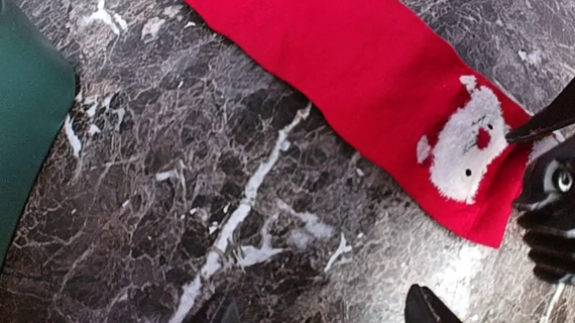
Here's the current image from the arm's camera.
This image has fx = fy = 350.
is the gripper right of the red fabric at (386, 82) No
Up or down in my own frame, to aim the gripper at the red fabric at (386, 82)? up
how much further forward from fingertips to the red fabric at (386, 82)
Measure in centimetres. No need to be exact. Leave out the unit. 9
